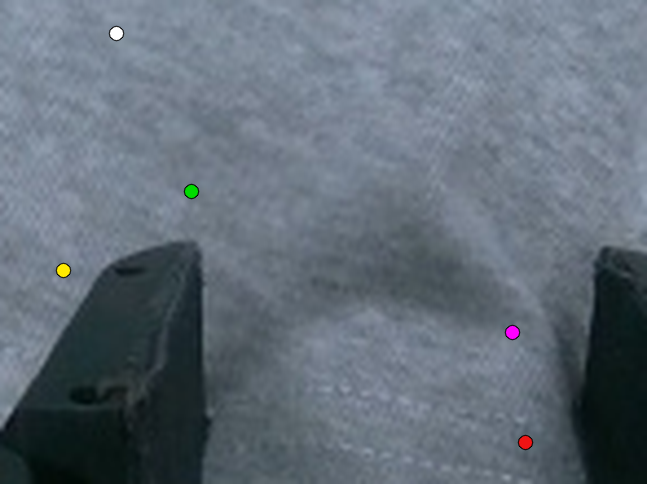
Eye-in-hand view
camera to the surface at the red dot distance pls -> Around 9.2 cm.
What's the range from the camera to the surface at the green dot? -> Roughly 10.8 cm from the viewpoint.
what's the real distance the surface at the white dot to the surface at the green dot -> Close to 2.7 cm.
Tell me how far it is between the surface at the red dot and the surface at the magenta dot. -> It's about 1.2 cm.
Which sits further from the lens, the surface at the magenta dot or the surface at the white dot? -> The farther one is the surface at the white dot.
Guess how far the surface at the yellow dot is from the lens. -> It's 10.3 cm away.
